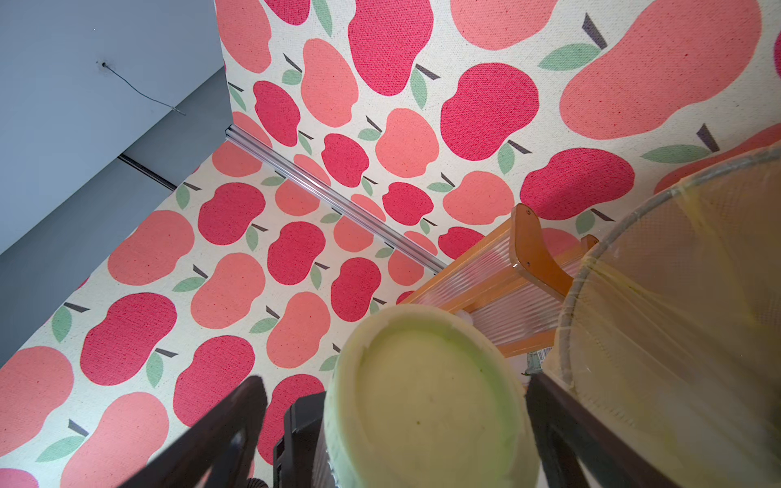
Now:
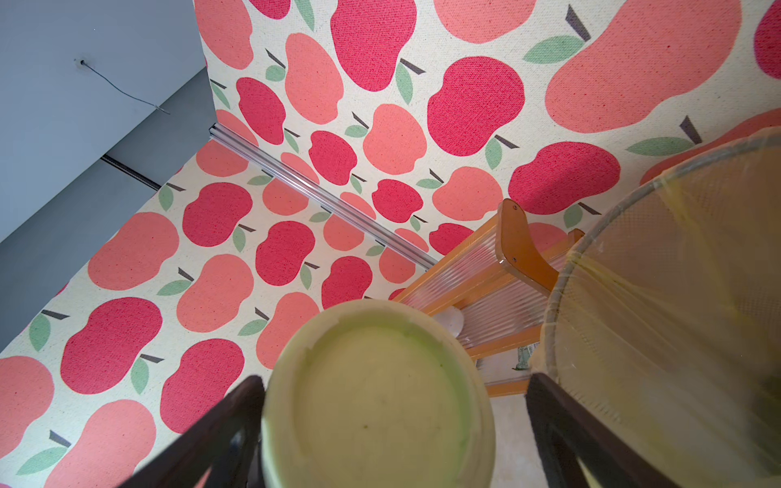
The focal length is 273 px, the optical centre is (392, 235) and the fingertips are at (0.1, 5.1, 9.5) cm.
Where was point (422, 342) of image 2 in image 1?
[461, 347]
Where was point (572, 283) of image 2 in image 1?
[587, 288]
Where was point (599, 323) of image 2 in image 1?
[614, 329]
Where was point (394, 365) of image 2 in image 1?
[438, 367]
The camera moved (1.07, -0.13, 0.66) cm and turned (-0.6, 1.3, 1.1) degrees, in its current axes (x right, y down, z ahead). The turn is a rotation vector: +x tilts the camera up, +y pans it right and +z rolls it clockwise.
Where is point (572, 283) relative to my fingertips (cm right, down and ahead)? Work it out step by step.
In image 1: (587, 288)
Lens distortion: small
Without the rotation = (587, 288) rotated by (0.6, -1.3, -1.1) degrees = (578, 281)
Parallax in x = 578 - 572 = 6 px, too small to triangulate
Depth by eye ~ 26.5 cm
Right of the camera ~ 17.5 cm
Down from the camera ~ 4.4 cm
Offset = (right, down, depth) - fingertips = (17.5, 4.4, 26.5) - (0.1, 5.1, 9.5) = (17.4, -0.7, 17.0) cm
Between the fingers? no
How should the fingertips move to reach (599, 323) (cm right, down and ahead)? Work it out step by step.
In image 1: (614, 329)
Lens distortion: small
Without the rotation = (614, 329) rotated by (0.6, -1.3, -1.1) degrees = (605, 320)
Parallax in x = 605 - 599 = 6 px, too small to triangulate
Depth by eye ~ 25.5 cm
Right of the camera ~ 19.3 cm
Down from the camera ~ 7.7 cm
Offset = (right, down, depth) - fingertips = (19.3, 7.7, 25.5) - (0.1, 5.1, 9.5) = (19.2, 2.6, 16.0) cm
Between the fingers? no
